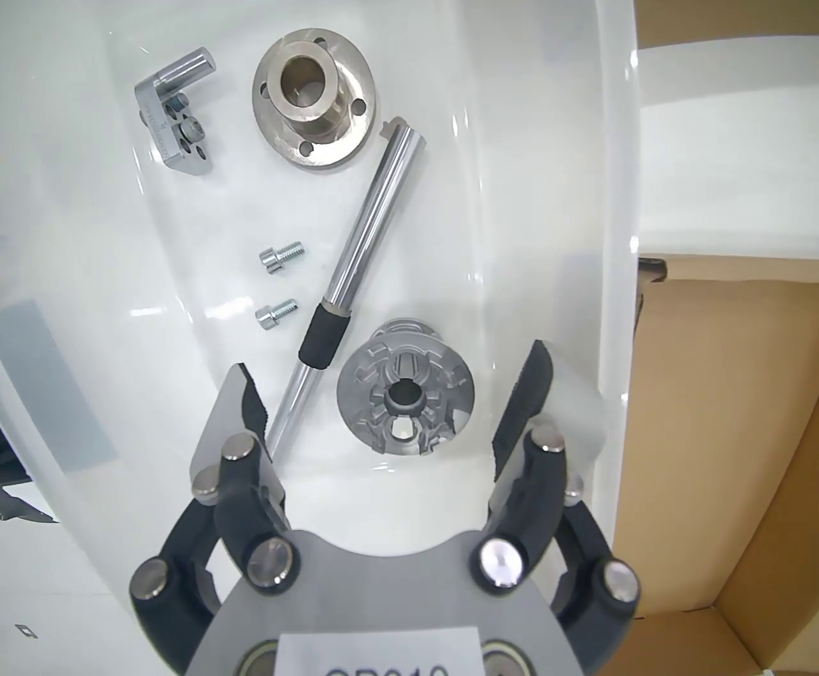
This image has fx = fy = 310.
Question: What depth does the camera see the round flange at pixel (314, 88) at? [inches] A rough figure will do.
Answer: 5 inches

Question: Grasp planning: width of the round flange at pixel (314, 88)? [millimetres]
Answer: 59 millimetres

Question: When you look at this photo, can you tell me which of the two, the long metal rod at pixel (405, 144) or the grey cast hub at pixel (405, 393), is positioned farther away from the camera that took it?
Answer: the long metal rod

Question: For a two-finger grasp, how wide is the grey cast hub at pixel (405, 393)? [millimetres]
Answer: 49 millimetres

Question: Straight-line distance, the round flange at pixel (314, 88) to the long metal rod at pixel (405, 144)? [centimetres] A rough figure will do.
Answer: 5 centimetres

